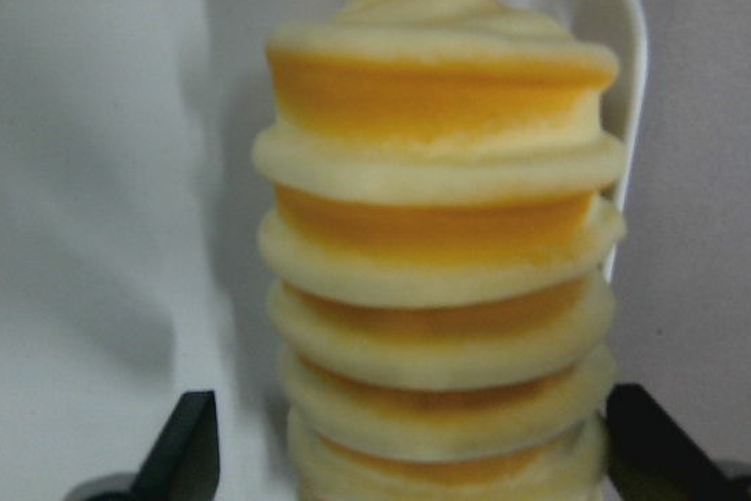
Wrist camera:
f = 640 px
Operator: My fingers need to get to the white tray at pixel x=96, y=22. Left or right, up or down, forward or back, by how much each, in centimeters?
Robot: That's 6.3 cm left, 9.0 cm up and 2.7 cm back.
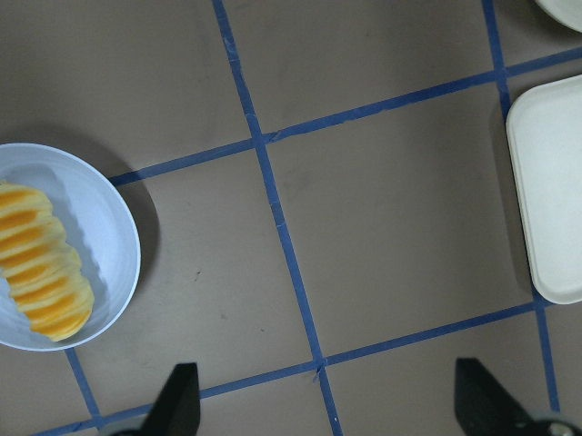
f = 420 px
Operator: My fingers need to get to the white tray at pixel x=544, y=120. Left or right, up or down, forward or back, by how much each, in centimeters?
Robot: That's 23.0 cm right, 12.4 cm up and 26.3 cm forward.
